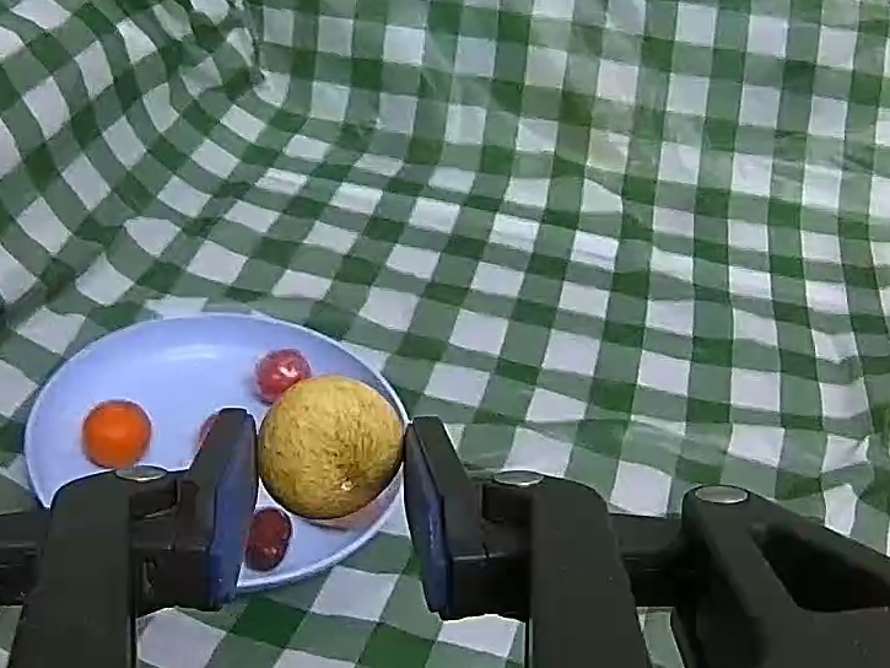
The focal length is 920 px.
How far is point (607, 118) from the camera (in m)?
0.738
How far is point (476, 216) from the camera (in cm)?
70.5
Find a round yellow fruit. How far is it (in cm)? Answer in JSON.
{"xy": [329, 446], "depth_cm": 13.4}
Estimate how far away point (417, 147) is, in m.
0.774
